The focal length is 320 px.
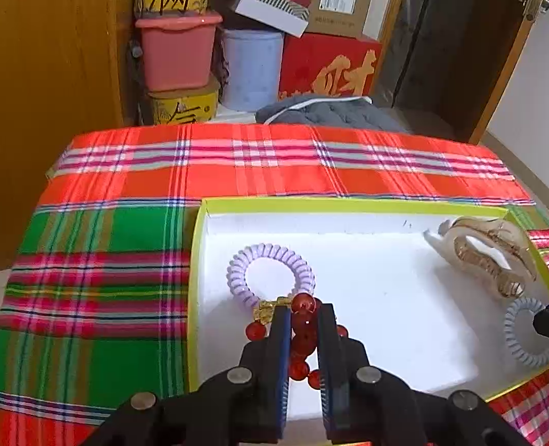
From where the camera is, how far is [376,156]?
1.079ft

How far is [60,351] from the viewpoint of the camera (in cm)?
14.5

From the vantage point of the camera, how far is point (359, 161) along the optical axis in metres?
0.317

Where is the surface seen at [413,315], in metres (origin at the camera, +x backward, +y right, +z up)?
(-0.191, 0.093, -0.063)

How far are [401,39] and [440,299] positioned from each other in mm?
1720

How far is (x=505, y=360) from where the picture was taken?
0.543 ft

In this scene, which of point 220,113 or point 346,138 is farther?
point 220,113

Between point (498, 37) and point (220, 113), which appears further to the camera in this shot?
point (498, 37)

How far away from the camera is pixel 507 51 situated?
2.503ft

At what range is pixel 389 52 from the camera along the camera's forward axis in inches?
57.98

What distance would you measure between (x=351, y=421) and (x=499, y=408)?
0.165 metres

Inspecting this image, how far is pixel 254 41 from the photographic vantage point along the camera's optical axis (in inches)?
30.58

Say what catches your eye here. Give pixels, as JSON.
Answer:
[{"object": "red bead bracelet", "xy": [304, 337]}, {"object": "purple spiral hair tie", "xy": [271, 273]}, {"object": "wooden cabinet", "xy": [13, 69]}]

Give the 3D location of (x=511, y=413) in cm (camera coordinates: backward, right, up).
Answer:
(-13.7, 15.6, -13.0)

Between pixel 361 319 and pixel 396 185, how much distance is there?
160 mm

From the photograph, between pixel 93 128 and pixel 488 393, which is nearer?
pixel 488 393

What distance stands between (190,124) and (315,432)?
12.07 inches

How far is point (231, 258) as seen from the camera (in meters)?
0.204
